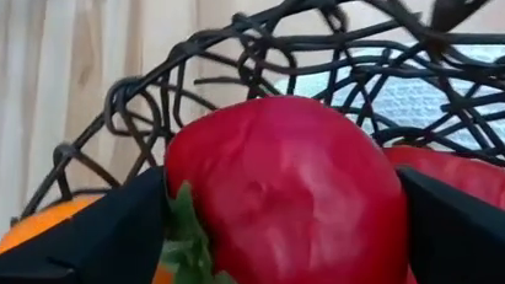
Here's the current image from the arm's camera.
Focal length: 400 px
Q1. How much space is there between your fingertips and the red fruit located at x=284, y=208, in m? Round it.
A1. approximately 0.03 m

